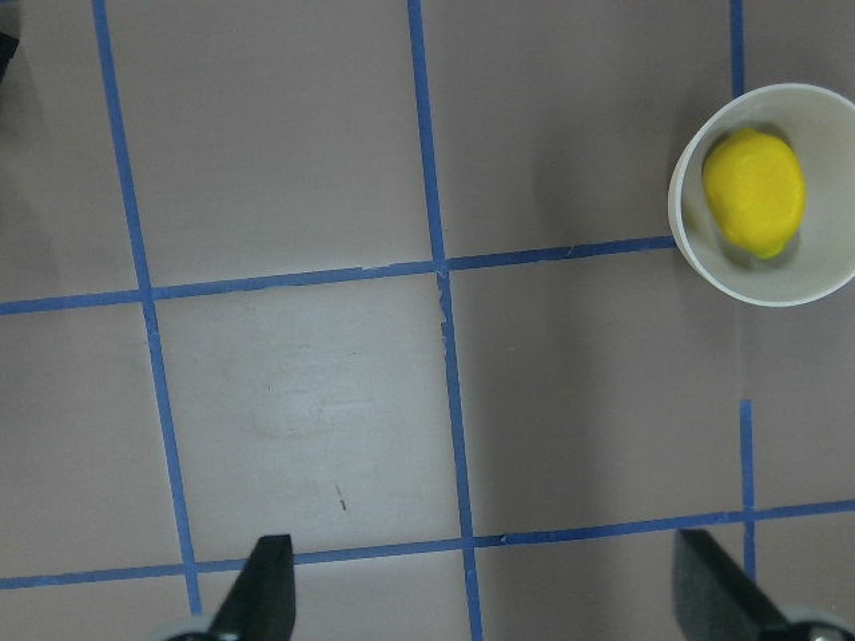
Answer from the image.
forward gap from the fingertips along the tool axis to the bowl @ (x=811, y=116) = 11.8 inches
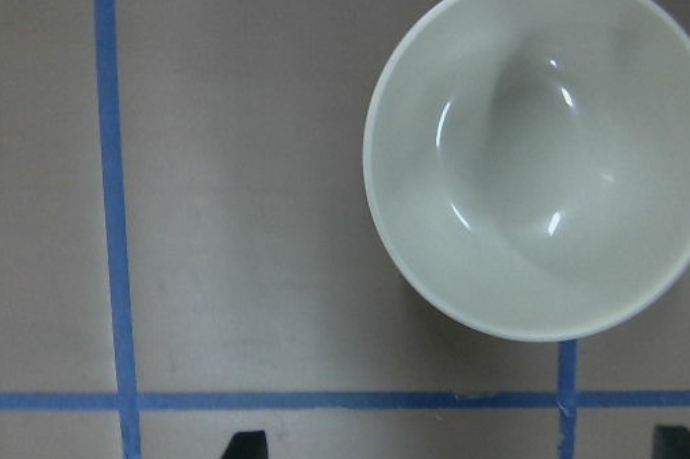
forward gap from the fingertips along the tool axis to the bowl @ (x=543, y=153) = 7.0 inches
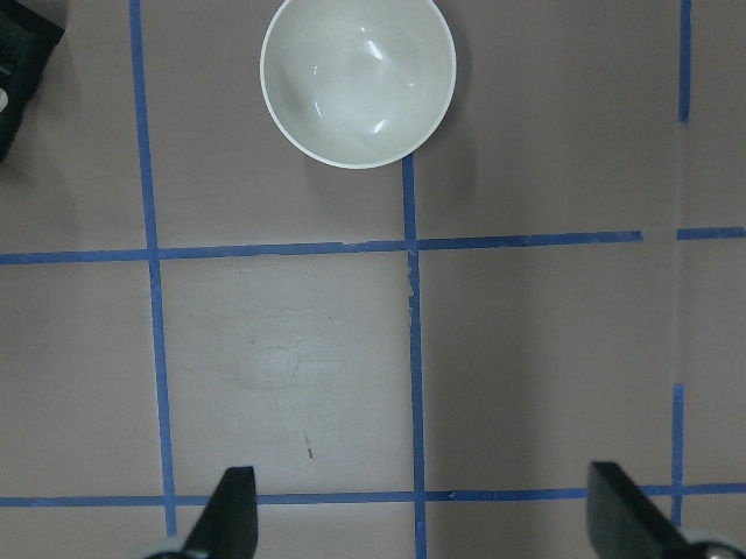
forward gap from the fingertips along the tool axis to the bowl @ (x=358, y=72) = 13.5 inches
